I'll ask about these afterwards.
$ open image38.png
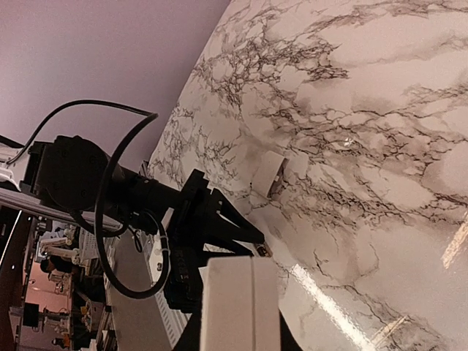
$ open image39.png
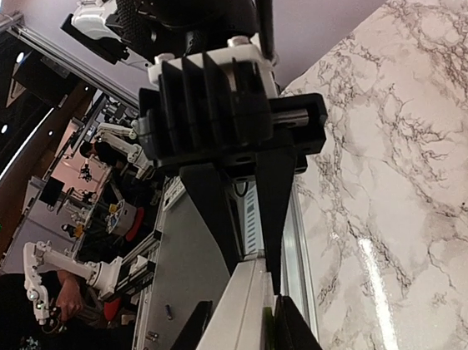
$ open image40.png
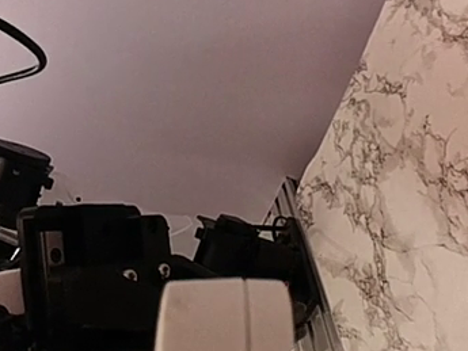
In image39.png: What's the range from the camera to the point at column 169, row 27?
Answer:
roughly 6.1 inches
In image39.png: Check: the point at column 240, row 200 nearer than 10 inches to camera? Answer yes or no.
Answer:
no
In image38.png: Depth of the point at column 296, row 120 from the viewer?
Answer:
roughly 11.9 inches
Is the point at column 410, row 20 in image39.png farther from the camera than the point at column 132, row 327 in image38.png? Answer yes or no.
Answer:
no
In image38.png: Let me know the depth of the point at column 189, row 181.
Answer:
roughly 9.9 inches
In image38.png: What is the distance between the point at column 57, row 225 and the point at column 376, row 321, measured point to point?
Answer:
roughly 57.9 inches
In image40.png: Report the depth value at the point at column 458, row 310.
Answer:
roughly 11.9 inches
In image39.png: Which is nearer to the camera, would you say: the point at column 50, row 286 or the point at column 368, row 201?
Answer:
the point at column 368, row 201
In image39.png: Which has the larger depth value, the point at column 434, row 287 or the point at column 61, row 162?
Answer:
the point at column 61, row 162
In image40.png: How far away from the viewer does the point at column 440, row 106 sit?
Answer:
roughly 16.3 inches
